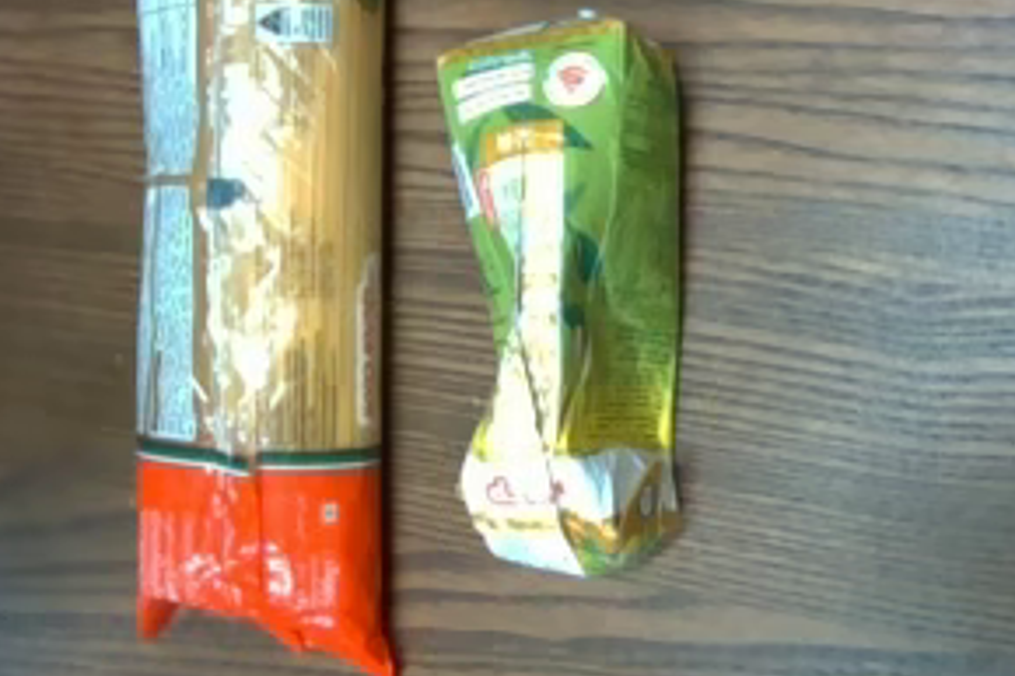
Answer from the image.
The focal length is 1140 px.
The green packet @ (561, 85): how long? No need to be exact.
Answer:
around 14 cm
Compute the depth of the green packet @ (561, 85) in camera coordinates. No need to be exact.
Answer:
I'd say 28 cm.
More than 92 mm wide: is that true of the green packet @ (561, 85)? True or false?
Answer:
false
